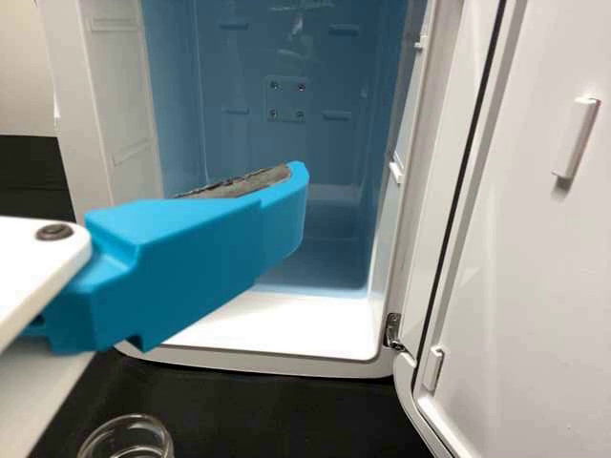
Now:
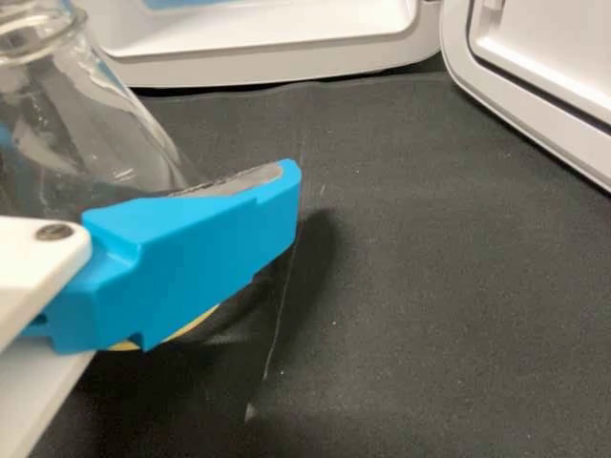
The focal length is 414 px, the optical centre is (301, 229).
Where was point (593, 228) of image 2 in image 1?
out of view
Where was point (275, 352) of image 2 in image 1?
out of view
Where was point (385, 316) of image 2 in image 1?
out of view
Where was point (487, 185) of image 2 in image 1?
out of view
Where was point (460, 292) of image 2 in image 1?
out of view
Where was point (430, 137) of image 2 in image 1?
out of view
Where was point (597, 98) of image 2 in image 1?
out of view
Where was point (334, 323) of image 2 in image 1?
out of view
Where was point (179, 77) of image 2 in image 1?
[193, 360]
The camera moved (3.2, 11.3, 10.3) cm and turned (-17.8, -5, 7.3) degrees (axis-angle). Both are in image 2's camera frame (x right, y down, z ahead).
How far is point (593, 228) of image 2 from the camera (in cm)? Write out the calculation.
Match in image 1: out of view, so can't triangulate
Depth by eye ≈ 17.2 cm
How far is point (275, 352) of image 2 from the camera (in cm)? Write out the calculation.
Match in image 1: out of view, so can't triangulate
Depth by eye ≈ 15.2 cm
